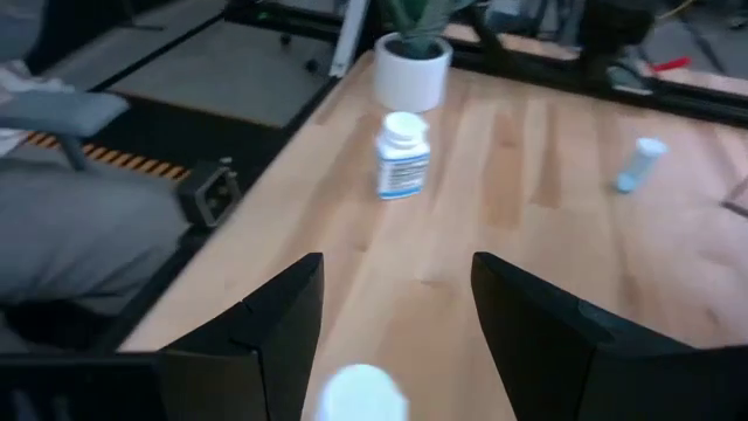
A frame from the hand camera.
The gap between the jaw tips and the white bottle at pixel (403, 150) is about 27cm.
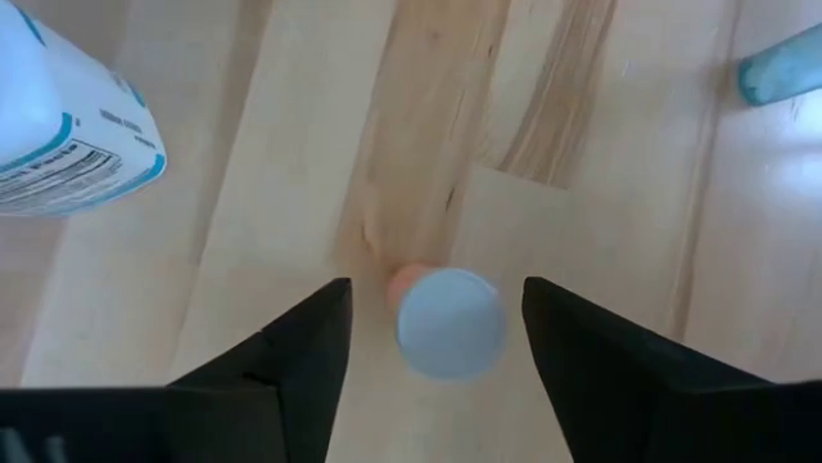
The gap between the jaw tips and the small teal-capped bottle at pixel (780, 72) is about 17cm.
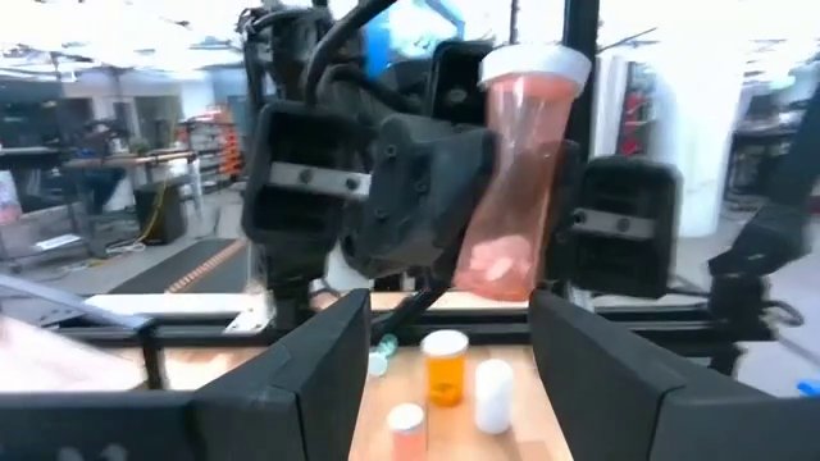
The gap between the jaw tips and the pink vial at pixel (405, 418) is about 25cm.
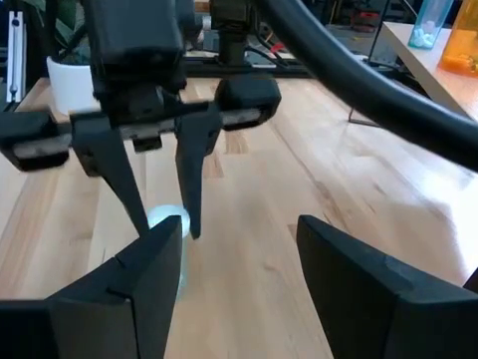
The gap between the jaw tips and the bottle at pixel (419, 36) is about 32cm.
